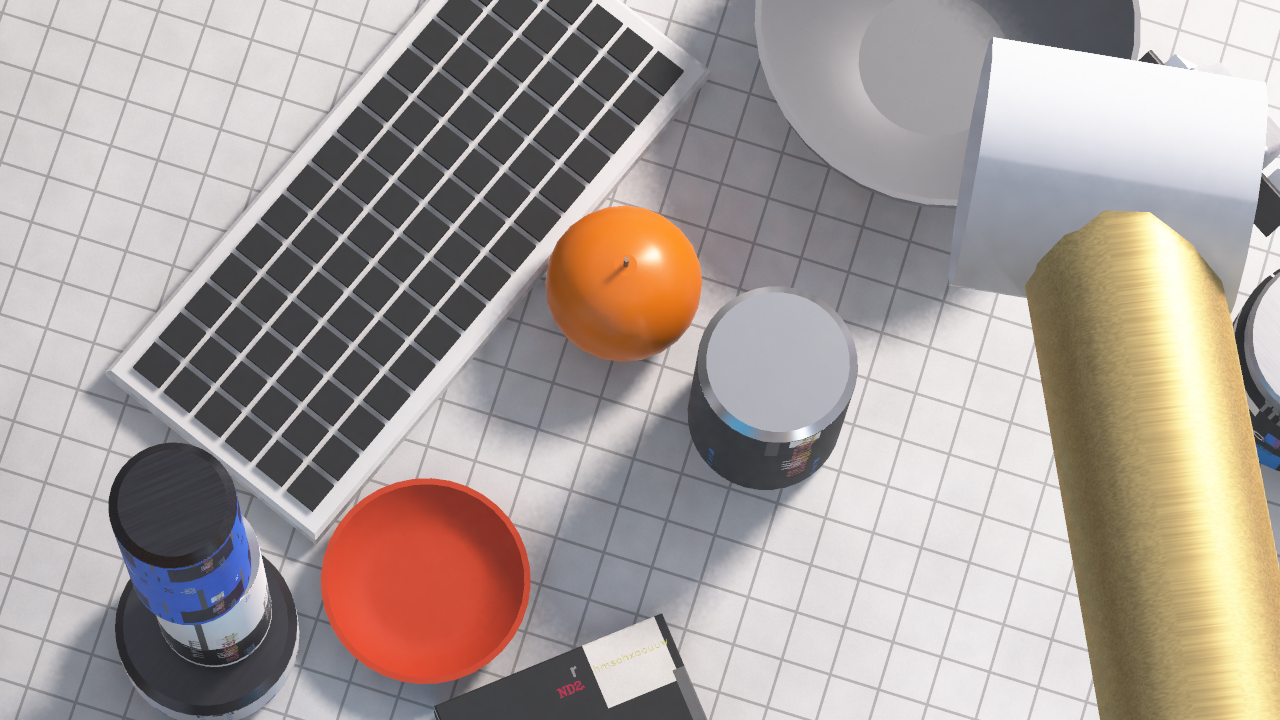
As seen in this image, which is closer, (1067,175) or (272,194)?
(1067,175)

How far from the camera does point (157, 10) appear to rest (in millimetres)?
2308

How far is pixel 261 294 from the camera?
2258 millimetres

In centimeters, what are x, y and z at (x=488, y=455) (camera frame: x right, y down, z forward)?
(-7.3, 4.6, 226.0)

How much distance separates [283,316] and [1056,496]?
38.0 cm

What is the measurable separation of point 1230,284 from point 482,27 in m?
0.719

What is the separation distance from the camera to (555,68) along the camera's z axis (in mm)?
2290

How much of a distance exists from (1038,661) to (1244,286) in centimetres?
21.3

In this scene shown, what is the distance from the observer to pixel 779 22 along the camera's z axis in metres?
2.276

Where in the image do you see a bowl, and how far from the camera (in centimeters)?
[425, 581], 224.0 centimeters

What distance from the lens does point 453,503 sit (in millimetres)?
2241

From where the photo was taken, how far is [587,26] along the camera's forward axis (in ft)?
7.531

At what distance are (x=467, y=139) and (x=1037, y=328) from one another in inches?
26.67

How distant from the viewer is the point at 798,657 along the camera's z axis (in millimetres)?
2241

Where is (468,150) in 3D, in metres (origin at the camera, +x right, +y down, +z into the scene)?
(-0.083, -0.101, 2.282)

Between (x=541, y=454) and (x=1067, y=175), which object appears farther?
(x=541, y=454)

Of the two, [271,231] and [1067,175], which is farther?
[271,231]

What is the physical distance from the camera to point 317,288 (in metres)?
2.259
